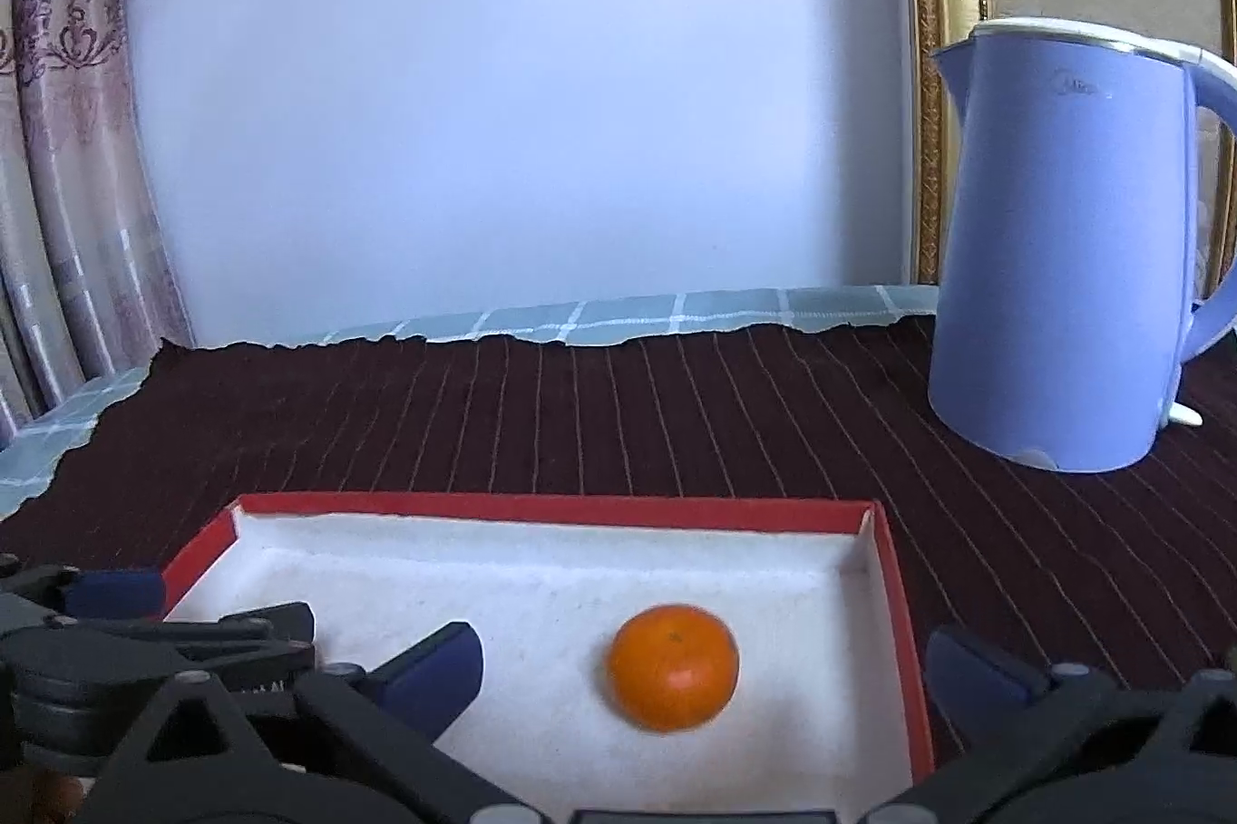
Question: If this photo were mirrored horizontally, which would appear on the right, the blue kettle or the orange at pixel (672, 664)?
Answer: the orange

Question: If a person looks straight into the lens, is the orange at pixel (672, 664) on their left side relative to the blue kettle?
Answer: no

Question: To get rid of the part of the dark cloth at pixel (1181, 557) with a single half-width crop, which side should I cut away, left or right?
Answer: right

